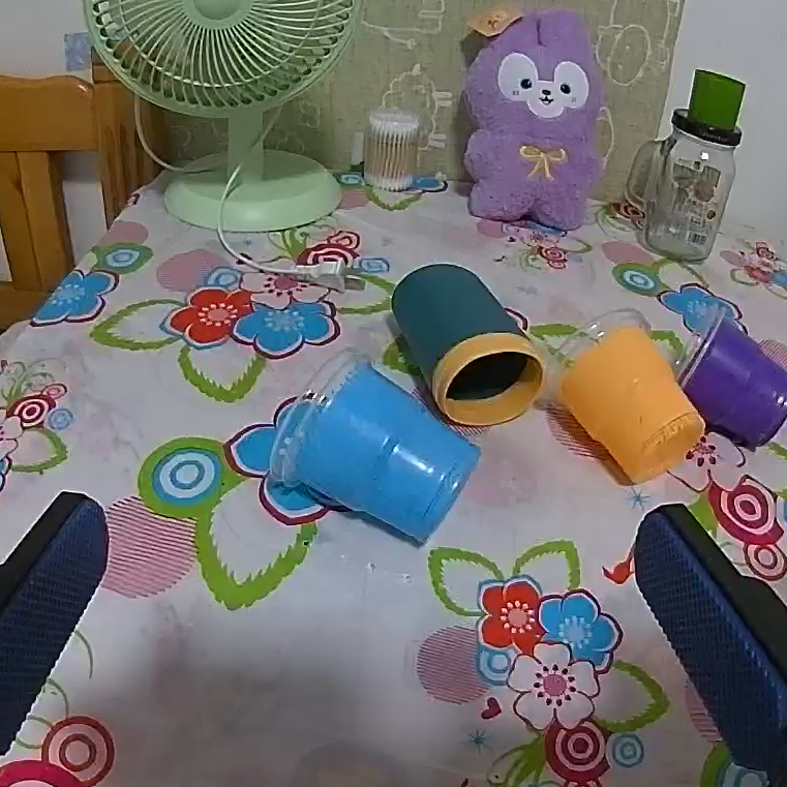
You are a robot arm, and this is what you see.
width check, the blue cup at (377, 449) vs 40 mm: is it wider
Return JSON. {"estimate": true}
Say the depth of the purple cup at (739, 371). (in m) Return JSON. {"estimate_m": 0.347}
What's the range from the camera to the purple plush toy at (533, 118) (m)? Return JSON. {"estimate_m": 0.575}
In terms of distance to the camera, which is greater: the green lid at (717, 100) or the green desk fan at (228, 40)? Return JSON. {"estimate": "green lid"}
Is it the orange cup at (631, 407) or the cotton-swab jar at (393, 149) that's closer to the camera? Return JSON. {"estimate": "orange cup"}
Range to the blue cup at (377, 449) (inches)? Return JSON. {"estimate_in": 11.0}
